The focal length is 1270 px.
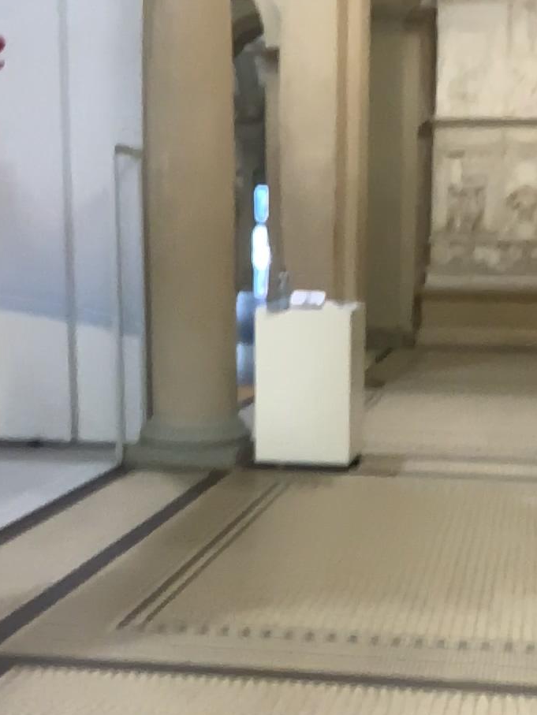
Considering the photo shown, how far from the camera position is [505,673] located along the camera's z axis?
4160 millimetres

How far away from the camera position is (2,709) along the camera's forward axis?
3.89 m

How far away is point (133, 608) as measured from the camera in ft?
16.0

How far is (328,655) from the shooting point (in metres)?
4.36
